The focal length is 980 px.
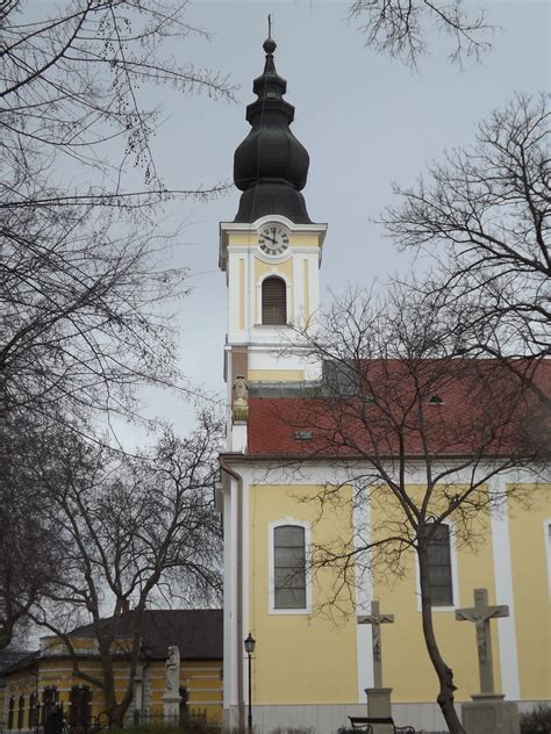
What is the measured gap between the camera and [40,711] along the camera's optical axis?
39.9 meters

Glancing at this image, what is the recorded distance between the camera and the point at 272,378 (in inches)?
1342

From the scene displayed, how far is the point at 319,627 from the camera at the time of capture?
26.5 meters

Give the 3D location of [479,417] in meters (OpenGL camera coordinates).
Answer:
(3.60, -0.89, -17.36)

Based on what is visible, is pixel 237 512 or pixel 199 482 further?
pixel 199 482

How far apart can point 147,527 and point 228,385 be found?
6.32 m

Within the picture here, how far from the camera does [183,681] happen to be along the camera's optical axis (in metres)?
42.2

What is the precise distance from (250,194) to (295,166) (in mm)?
2136

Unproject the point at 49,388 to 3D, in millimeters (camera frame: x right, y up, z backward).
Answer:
(-1741, -166, -7570)

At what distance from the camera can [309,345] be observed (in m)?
19.5

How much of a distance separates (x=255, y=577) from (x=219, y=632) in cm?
1868

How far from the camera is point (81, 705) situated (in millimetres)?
38812

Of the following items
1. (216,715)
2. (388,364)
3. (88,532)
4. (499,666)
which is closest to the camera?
(388,364)

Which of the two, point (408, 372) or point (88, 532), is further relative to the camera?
point (88, 532)

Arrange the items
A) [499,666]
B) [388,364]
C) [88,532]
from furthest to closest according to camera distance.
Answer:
[88,532]
[499,666]
[388,364]

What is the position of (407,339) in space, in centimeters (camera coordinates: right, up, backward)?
(229, 47, -1708)

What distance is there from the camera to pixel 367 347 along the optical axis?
1891 cm

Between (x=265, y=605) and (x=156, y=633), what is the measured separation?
18136 mm

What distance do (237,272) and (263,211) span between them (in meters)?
2.53

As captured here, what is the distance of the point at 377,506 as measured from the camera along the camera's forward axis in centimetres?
2767

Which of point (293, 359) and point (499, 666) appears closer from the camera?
point (499, 666)

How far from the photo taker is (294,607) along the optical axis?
87.6ft

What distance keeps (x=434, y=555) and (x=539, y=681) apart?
4235 mm
